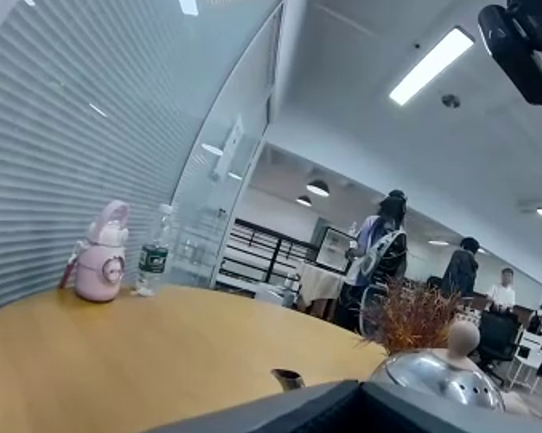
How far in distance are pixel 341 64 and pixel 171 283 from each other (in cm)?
346.6

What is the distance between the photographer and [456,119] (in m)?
2.930

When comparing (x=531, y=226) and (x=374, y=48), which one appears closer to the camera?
(x=374, y=48)

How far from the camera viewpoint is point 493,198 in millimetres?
3493

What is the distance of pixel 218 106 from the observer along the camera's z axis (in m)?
1.445

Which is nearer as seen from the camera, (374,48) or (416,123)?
(374,48)

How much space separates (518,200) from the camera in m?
3.340

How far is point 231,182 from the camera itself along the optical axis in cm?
260.3

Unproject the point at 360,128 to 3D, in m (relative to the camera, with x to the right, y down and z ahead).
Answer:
(1.324, -1.442, 3.635)

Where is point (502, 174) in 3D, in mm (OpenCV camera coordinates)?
(4107, -1025, 3151)

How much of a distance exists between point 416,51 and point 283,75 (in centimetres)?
164.6

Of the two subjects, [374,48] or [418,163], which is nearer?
[374,48]

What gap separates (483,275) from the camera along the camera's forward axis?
3812mm

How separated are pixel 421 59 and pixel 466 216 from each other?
3250mm

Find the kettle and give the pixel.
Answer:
[442, 379]

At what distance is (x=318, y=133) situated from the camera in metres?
3.613

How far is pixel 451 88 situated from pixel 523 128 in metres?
1.229

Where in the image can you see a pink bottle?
[96,264]

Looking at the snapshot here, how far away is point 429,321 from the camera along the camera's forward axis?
350 millimetres
